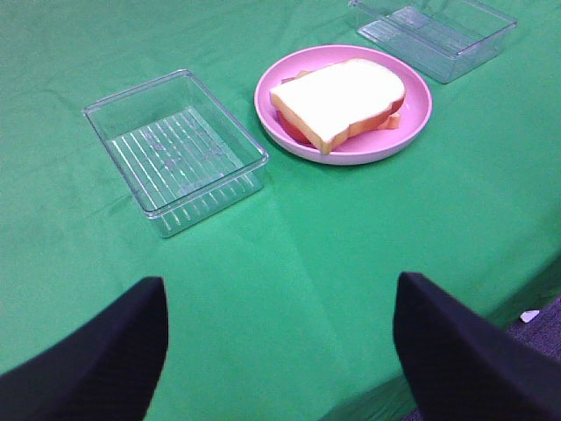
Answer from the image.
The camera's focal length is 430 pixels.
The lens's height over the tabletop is 36 centimeters.
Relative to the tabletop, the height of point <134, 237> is 0 centimeters.
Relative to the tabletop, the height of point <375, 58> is 3 centimeters.
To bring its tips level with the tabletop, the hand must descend 25 centimeters.
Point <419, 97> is 2 centimeters above the tabletop.
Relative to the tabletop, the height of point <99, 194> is 0 centimeters.
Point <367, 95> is 4 centimeters above the tabletop.
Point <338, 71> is 4 centimeters above the tabletop.
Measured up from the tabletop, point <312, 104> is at 4 centimeters.
